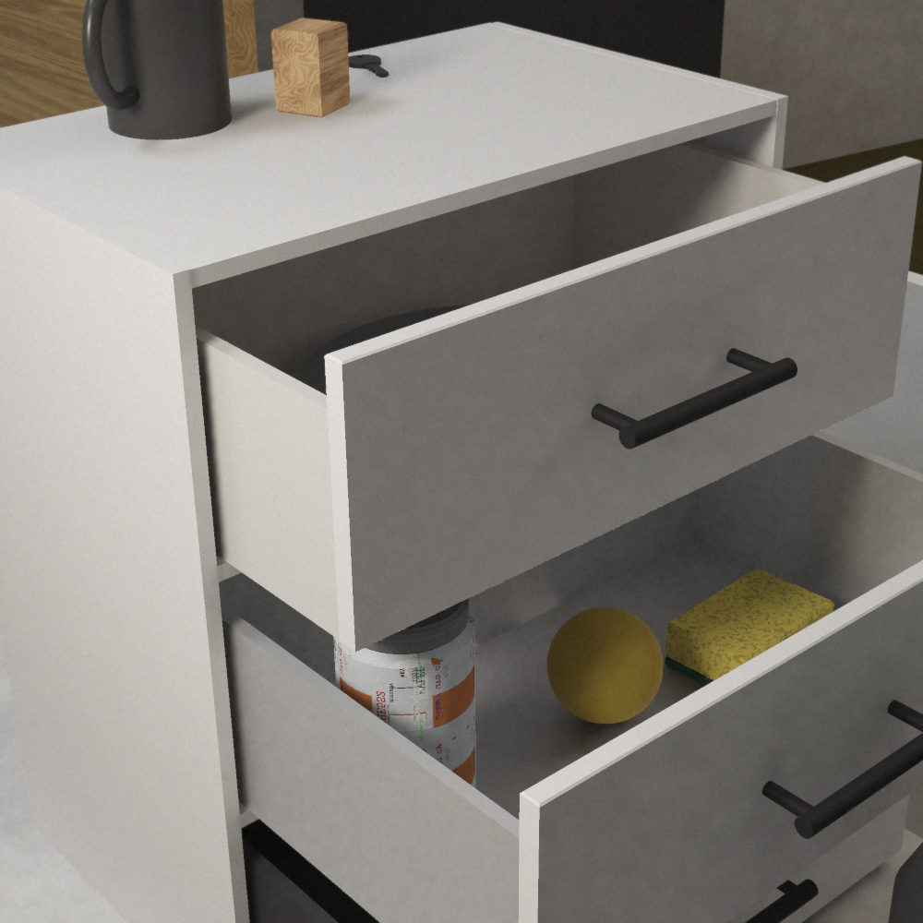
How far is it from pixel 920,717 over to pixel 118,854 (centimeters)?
Between pixel 920,717 and pixel 118,854, the distance is 49.9 cm.

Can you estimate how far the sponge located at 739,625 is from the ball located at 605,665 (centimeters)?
The sponge located at 739,625 lies at a distance from the ball located at 605,665 of about 11.4 cm.

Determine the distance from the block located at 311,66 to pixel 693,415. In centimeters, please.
The real-world distance between the block located at 311,66 and pixel 693,415 is approximately 32.0 cm.

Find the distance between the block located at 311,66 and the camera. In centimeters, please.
The distance from the camera to the block located at 311,66 comes out to 95.1 cm.

